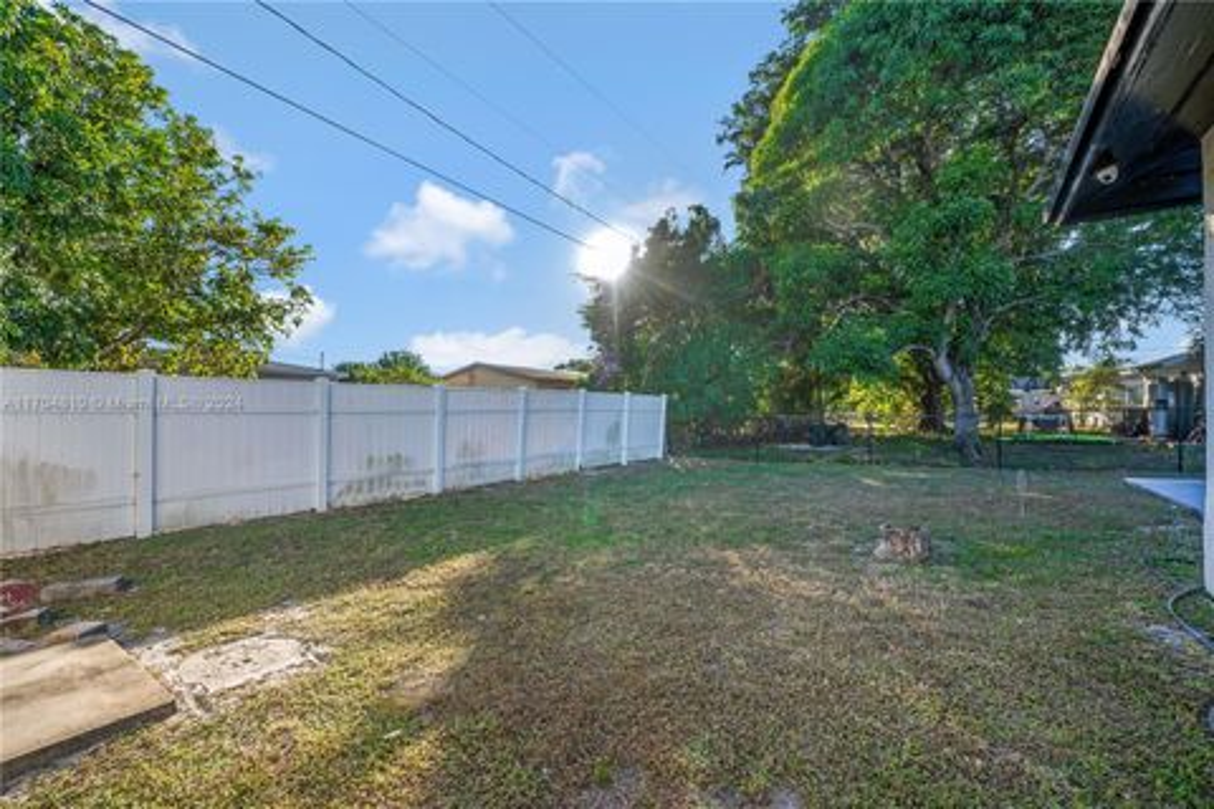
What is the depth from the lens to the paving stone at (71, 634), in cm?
295.5
